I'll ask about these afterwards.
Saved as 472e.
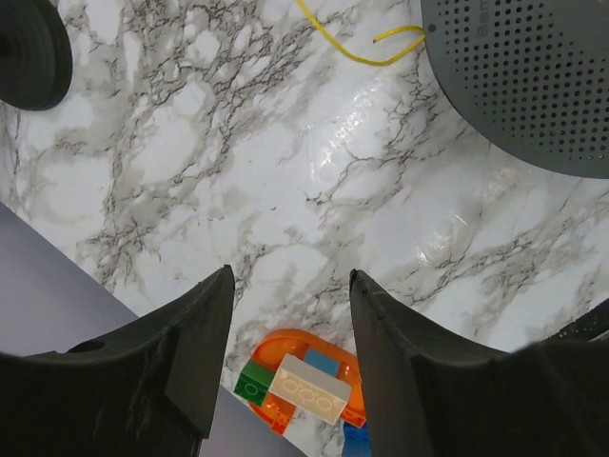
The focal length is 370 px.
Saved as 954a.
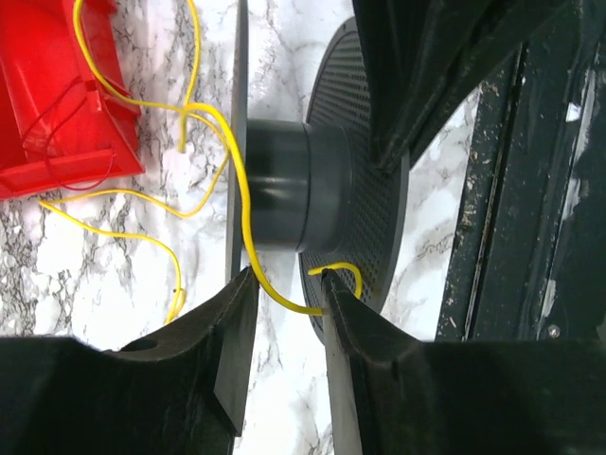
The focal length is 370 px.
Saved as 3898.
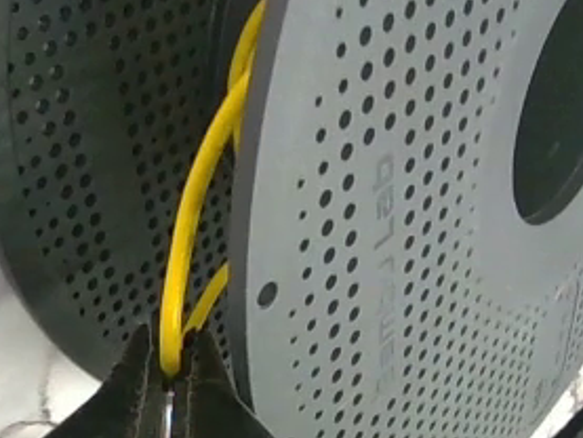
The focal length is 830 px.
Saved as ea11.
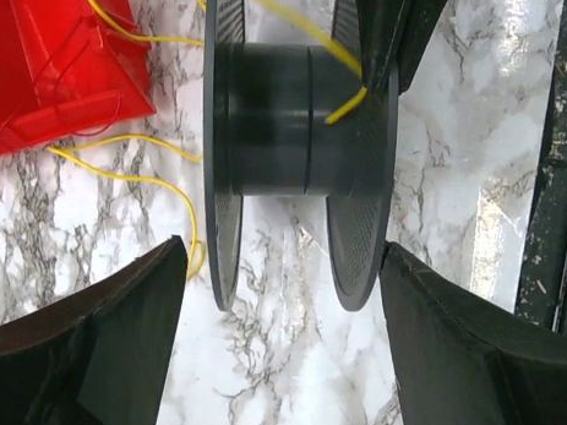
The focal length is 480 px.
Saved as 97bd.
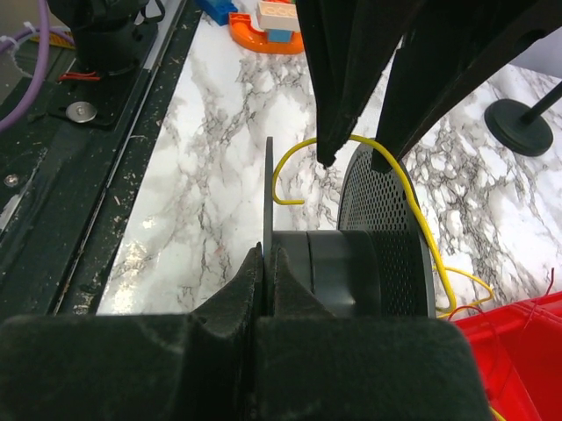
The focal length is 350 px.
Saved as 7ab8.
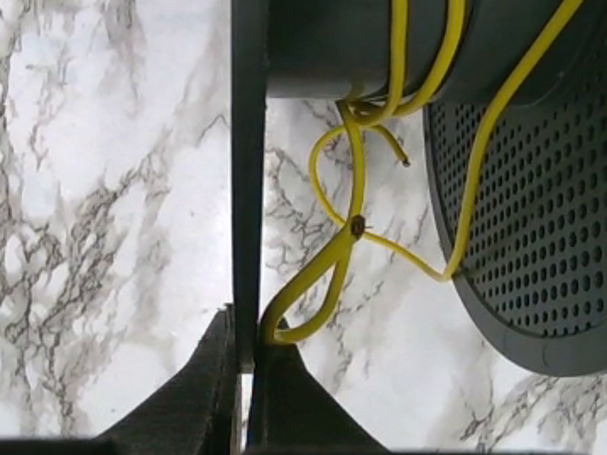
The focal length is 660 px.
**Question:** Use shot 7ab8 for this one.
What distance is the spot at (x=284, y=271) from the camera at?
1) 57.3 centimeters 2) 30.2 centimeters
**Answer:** 2) 30.2 centimeters

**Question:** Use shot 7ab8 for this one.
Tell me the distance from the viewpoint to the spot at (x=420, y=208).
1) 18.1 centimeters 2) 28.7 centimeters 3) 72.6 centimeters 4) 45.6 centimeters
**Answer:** 2) 28.7 centimeters

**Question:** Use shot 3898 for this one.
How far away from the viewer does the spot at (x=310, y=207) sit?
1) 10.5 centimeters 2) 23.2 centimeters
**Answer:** 1) 10.5 centimeters

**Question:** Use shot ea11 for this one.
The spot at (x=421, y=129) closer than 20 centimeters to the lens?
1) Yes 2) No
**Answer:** 2) No

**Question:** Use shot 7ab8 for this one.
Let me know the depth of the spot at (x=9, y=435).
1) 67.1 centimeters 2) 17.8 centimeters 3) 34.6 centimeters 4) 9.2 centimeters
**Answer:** 3) 34.6 centimeters

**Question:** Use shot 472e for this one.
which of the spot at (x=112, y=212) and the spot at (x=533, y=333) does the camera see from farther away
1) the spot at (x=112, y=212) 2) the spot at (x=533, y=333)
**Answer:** 1) the spot at (x=112, y=212)

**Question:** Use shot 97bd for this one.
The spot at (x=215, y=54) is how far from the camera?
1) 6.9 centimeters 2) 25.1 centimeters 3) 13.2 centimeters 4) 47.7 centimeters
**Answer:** 4) 47.7 centimeters

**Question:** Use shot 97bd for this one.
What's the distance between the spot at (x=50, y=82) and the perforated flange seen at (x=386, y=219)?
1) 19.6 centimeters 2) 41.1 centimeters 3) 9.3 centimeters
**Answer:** 2) 41.1 centimeters

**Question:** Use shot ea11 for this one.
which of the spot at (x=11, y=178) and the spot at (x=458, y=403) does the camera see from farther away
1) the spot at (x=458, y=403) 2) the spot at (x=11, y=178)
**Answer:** 2) the spot at (x=11, y=178)

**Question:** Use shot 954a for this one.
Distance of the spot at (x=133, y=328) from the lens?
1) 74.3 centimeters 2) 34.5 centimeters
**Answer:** 2) 34.5 centimeters

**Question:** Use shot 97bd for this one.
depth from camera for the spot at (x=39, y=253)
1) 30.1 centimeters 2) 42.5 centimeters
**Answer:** 1) 30.1 centimeters

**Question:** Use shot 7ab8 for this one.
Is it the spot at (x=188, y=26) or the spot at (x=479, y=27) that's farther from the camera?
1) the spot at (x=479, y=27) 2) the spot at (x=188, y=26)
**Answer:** 2) the spot at (x=188, y=26)

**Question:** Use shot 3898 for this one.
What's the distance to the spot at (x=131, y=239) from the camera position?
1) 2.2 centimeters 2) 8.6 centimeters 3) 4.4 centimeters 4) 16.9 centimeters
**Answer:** 4) 16.9 centimeters

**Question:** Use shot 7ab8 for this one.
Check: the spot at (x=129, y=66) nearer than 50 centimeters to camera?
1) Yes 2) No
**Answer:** 1) Yes

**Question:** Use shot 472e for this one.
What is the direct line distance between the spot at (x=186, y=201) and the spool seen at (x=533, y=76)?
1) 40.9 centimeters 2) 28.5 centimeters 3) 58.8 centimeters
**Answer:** 2) 28.5 centimeters

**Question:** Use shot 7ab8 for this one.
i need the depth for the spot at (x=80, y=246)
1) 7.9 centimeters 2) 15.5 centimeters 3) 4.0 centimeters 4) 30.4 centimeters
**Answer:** 4) 30.4 centimeters

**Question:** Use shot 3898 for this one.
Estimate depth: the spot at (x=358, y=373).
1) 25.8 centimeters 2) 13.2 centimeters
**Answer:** 2) 13.2 centimeters

